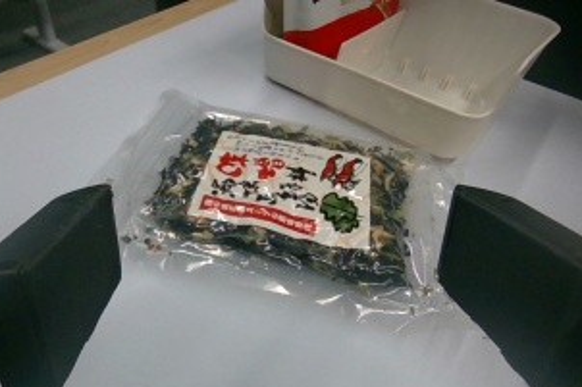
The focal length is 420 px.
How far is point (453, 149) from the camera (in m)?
0.352
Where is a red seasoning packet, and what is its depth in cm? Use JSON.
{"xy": [320, 22], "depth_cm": 37.9}
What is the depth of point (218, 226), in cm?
27.0
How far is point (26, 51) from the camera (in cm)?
171.3
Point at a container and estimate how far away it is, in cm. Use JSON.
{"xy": [423, 76], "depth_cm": 44.6}
